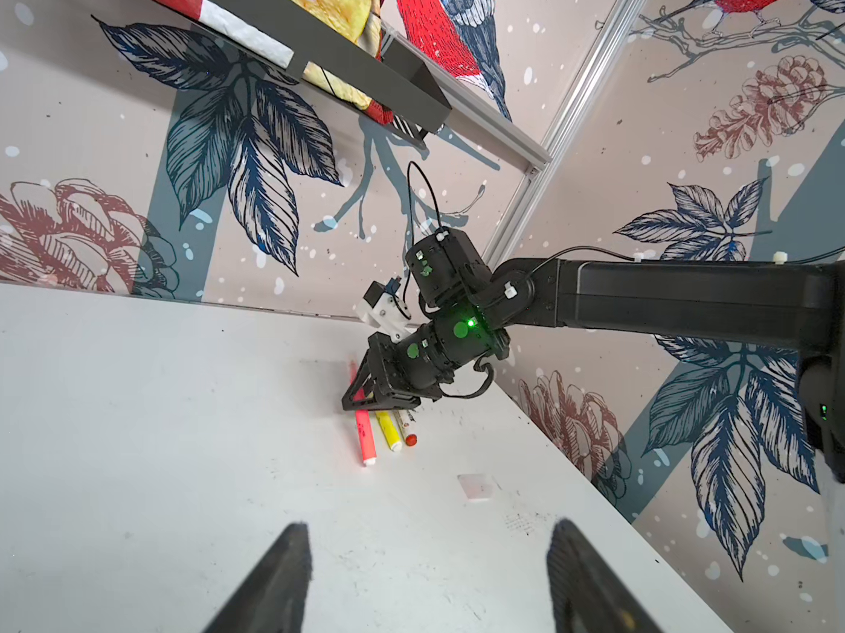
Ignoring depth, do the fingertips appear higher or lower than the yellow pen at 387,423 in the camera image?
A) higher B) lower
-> B
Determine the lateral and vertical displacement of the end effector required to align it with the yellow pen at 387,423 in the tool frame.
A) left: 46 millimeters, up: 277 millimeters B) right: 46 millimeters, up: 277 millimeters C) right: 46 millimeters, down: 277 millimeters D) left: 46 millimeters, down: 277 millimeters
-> D
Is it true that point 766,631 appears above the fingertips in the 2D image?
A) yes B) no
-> B
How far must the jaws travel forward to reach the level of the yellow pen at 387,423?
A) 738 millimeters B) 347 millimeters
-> B
